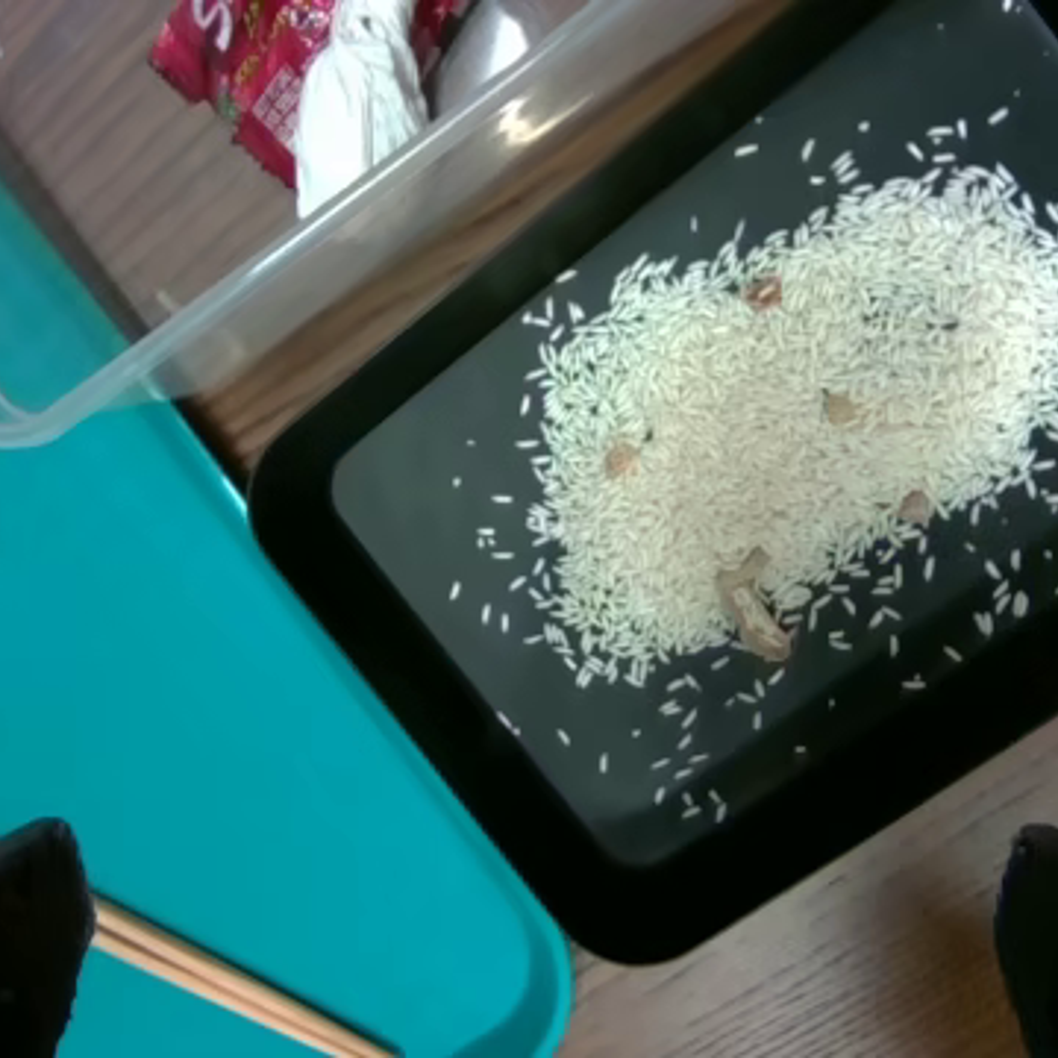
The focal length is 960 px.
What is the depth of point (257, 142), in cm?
27.5
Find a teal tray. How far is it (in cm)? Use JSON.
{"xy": [130, 700], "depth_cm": 32.5}
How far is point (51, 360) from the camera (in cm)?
25.1
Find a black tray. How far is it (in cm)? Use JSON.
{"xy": [648, 877], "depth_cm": 30.8}
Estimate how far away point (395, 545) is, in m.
0.307
